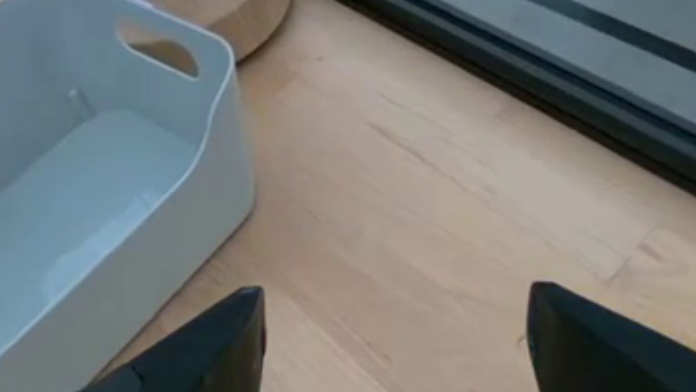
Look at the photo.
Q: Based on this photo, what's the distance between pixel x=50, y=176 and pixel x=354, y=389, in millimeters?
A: About 197 millimeters.
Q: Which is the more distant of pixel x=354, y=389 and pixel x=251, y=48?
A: Pixel x=251, y=48.
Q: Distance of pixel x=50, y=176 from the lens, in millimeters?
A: About 316 millimeters.
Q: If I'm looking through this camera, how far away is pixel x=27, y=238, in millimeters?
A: About 292 millimeters.
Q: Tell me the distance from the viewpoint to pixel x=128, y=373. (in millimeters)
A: About 70 millimeters.
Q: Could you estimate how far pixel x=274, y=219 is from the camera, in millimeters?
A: About 290 millimeters.
